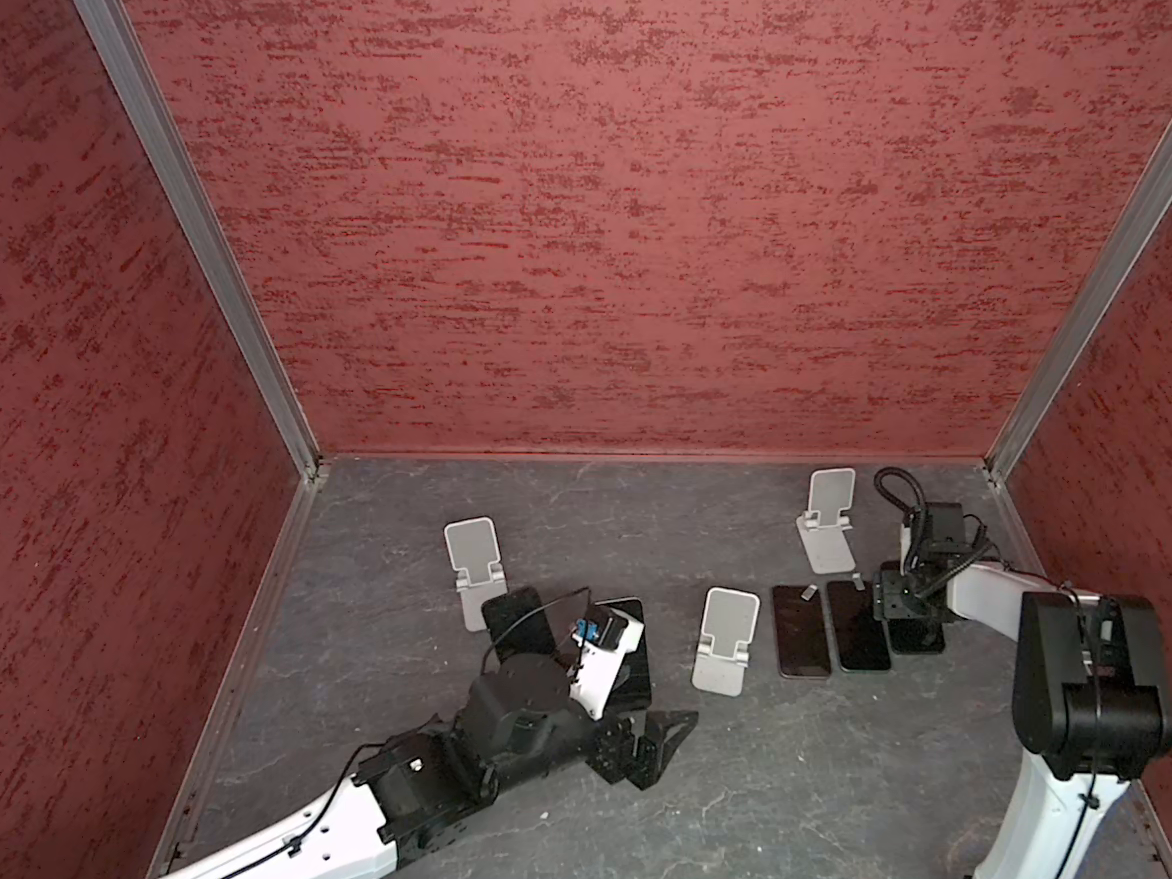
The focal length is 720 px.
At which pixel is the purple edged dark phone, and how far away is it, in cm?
(801, 640), 100.8 cm
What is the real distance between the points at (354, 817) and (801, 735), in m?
0.598
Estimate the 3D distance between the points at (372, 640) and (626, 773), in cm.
51.5
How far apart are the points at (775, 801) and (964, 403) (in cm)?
71.6
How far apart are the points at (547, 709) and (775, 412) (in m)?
0.793
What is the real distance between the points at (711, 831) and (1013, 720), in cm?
39.0
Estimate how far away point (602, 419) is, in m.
1.210
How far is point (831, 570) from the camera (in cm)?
108.5
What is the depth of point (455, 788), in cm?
53.9
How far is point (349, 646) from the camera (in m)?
1.009
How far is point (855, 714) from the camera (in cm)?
95.1
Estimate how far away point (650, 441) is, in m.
1.244
